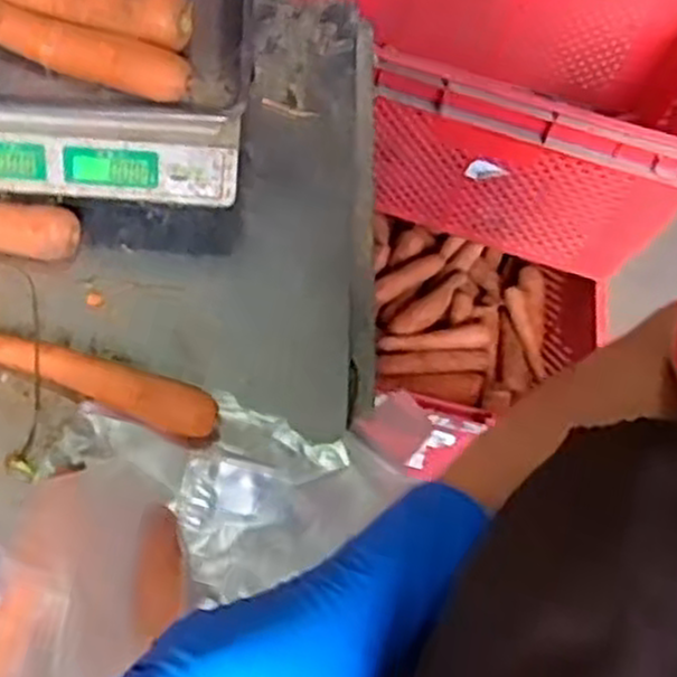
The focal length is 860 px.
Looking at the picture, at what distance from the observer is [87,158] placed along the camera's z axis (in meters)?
0.595

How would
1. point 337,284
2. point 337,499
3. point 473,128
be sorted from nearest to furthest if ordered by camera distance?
point 337,499 → point 337,284 → point 473,128

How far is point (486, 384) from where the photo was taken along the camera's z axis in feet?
4.409

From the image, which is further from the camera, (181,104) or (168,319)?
(168,319)

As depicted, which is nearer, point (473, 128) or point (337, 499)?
point (337, 499)

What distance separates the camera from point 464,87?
1.073 m

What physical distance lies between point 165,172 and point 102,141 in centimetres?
5.0

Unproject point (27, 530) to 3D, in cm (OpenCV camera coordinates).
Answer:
(-15.4, 9.5, 42.2)

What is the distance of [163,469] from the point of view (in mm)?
567

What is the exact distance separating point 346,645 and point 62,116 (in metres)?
0.416

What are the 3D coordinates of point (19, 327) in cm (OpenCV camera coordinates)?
(-23.0, -0.8, 60.3)

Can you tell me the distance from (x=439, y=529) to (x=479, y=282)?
1.203m

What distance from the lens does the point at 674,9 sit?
1322 millimetres

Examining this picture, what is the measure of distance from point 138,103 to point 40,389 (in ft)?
0.692

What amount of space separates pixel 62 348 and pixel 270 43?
0.377 meters

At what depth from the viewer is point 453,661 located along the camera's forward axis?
28.3cm

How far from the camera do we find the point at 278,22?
2.638 feet

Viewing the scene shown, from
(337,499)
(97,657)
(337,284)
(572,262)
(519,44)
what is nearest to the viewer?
(97,657)

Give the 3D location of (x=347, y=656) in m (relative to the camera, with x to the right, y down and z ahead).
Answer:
(0.002, 0.110, 0.317)

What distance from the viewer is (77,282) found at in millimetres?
630

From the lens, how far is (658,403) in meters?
0.389

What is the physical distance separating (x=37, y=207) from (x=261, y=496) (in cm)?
26.6

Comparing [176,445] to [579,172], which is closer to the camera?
[176,445]
